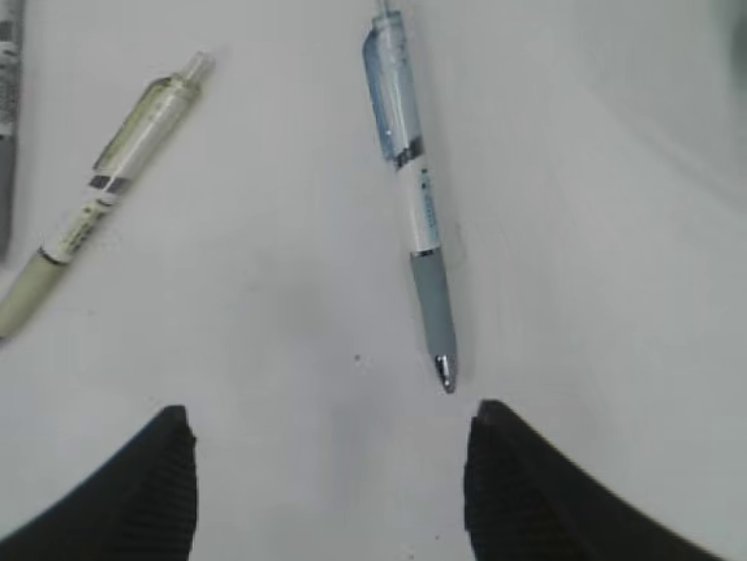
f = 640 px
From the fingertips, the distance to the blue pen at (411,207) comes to 5.0 in.
